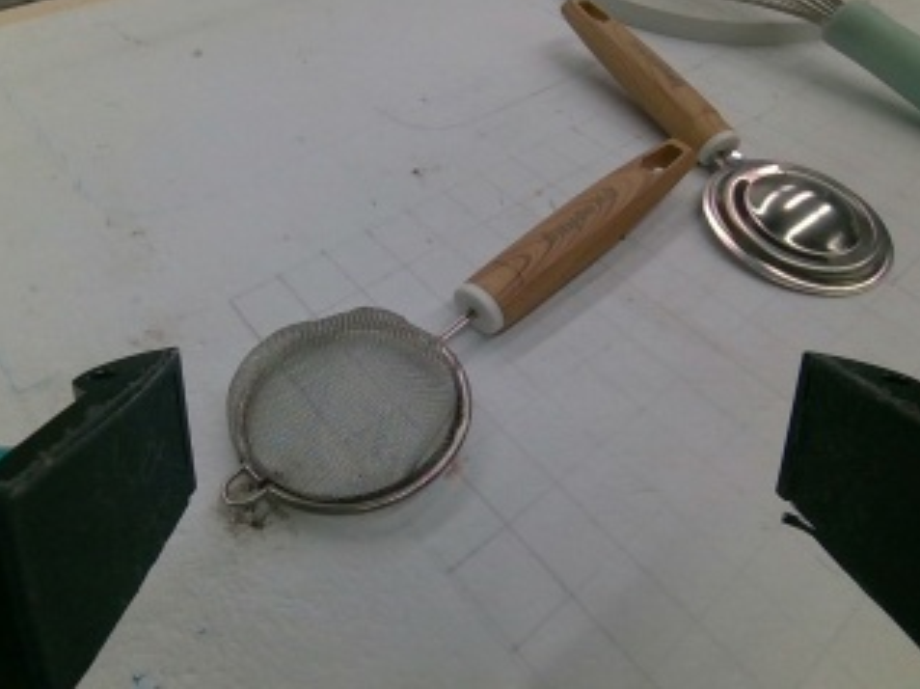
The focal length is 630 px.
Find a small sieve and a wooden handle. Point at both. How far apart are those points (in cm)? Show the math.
Small sieve: pixel (348, 398), depth ≈ 19.5 cm
Wooden handle: pixel (565, 244), depth ≈ 21.4 cm
Offset in the image plane ≈ 8.8 cm
Depth offset = 21.4 − 19.5 = 1.9 cm
Straight-line distance = √(offset in the image plane² + depth offset²) = √(8.8² + 1.9²) = 9.0 cm
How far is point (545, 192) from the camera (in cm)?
26.2
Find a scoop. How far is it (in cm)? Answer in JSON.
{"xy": [794, 224], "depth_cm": 24.4}
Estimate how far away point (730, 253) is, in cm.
24.1
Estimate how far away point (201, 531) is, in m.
0.17
